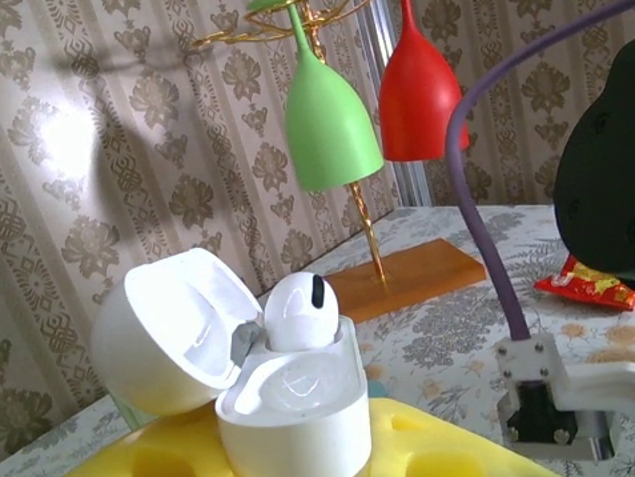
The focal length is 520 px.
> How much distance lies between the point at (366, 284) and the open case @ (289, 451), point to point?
Roughly 57.1 centimeters in a straight line.
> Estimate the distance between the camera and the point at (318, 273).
Estimated at 75.2 centimeters.
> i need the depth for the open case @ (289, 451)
It's about 6.2 centimeters away.
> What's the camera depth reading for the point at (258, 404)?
Roughly 6.7 centimeters.
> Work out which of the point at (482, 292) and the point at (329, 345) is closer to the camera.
Looks like the point at (329, 345).
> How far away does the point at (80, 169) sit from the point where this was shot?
It's 57.1 centimeters away.
